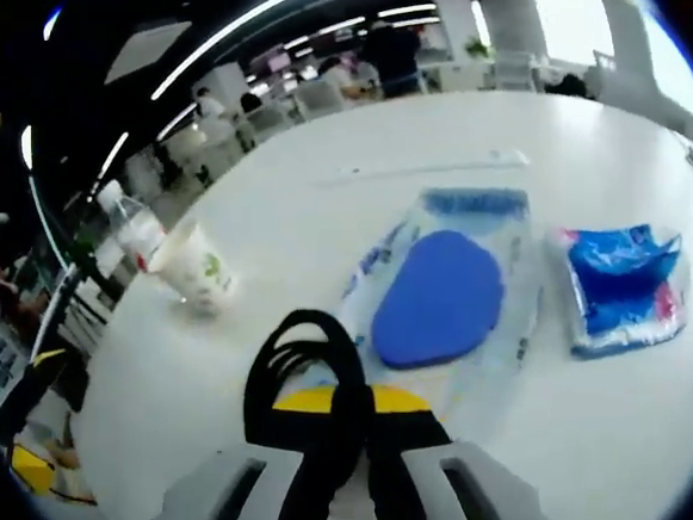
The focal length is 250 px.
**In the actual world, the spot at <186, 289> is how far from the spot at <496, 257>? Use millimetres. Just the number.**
256

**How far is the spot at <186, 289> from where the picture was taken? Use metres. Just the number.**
0.198

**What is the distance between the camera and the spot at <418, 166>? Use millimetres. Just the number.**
307

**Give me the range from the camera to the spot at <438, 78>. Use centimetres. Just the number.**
214.5

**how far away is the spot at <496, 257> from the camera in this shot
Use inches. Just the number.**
6.0

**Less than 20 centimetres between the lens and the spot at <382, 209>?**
No

